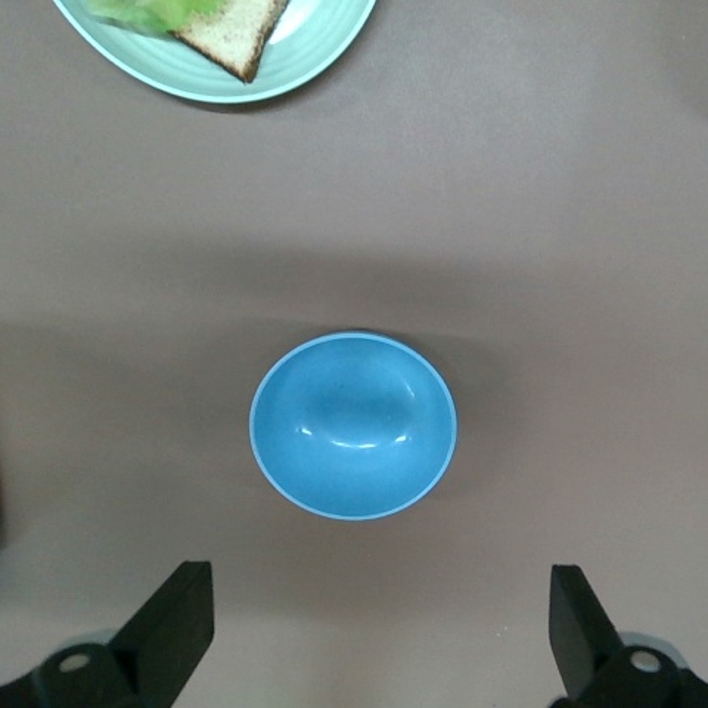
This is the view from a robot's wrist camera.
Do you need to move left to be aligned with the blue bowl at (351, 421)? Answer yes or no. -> Yes
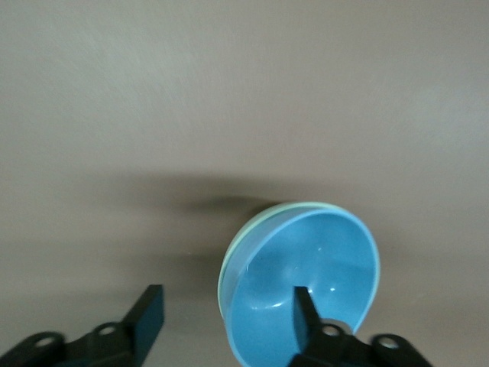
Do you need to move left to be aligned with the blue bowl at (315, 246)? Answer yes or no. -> No
